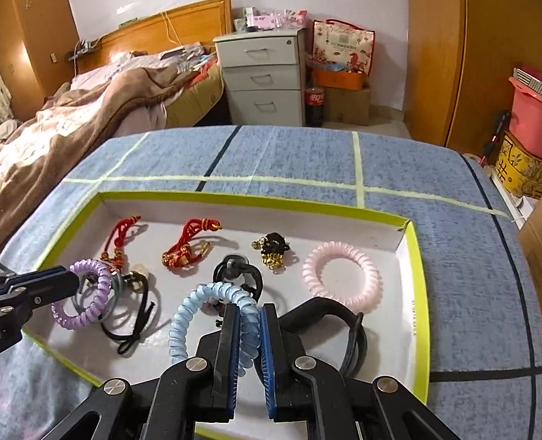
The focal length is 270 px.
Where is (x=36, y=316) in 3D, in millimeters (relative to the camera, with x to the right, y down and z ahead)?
(-188, 73, 140)

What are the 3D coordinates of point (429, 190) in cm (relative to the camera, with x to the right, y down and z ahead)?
(16.1, -3.3, 23.4)

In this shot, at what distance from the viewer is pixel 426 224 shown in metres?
0.204

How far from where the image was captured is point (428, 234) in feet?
0.641

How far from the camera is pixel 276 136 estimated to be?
0.317 meters

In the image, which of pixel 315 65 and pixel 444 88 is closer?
pixel 444 88

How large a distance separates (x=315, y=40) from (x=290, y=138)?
4.231 feet

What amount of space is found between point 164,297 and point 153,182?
0.155 m

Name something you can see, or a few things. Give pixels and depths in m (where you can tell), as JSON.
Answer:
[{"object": "pink coil band", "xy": [341, 273]}, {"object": "blue coil band", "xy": [203, 297]}, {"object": "black wristband", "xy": [340, 319], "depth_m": 0.150}, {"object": "tray", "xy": [419, 300], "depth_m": 0.128}, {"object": "purple band", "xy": [83, 294]}]

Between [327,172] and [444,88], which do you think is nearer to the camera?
[327,172]

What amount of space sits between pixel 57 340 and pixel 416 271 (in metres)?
0.260

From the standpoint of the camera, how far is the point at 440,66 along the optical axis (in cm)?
74.8

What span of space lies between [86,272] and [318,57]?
4.969ft

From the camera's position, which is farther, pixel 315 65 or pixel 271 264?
pixel 315 65

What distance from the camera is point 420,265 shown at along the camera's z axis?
138 millimetres

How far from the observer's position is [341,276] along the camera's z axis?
0.565 ft

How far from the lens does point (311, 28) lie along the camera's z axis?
3.878ft

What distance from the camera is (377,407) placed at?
0.055m
